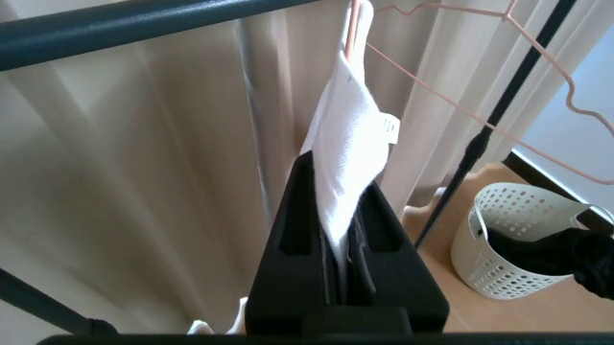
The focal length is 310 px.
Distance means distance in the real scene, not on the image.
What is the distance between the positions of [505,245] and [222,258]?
45.21 inches

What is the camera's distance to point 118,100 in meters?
0.421

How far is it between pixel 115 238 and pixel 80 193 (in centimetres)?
14.0

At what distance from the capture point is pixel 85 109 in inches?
15.62

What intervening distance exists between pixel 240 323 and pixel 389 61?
1.077m

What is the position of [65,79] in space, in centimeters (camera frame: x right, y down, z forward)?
(-27.4, -10.7, 36.2)

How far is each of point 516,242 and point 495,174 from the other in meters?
0.476

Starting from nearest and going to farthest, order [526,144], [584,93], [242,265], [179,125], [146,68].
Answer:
[146,68] → [179,125] → [242,265] → [584,93] → [526,144]

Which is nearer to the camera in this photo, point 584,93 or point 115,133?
point 115,133

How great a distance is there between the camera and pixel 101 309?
0.718 metres

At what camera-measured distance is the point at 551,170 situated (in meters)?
1.482

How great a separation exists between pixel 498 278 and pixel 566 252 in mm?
216

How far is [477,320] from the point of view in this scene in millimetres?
1170

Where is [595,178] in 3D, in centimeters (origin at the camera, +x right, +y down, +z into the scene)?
(126.9, 3.4, 134.6)

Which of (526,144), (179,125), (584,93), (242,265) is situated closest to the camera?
(179,125)

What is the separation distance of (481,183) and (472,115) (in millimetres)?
675

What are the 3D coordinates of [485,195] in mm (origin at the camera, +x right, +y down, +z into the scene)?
(732, 96, 1244)

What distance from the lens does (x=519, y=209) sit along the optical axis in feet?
4.167

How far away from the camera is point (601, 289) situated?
3.121 ft

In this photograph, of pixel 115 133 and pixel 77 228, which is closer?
pixel 115 133

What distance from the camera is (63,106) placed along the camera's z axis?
0.384 metres

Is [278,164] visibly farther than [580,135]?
No

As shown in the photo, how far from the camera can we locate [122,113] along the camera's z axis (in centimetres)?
43.5
